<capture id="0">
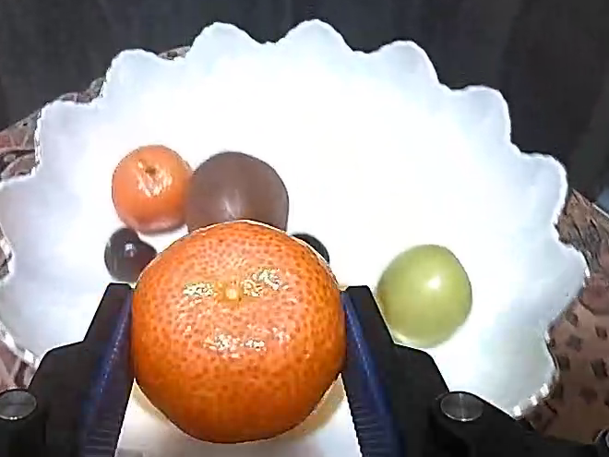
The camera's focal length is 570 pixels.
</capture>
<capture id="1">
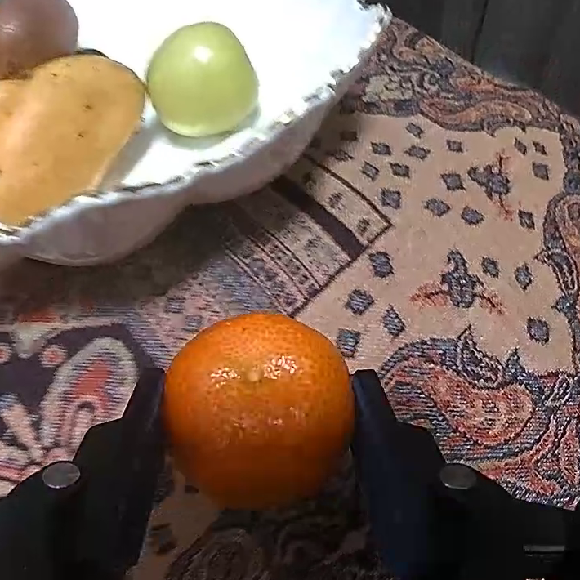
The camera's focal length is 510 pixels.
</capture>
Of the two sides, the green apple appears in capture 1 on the left.
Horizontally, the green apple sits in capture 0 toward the right.
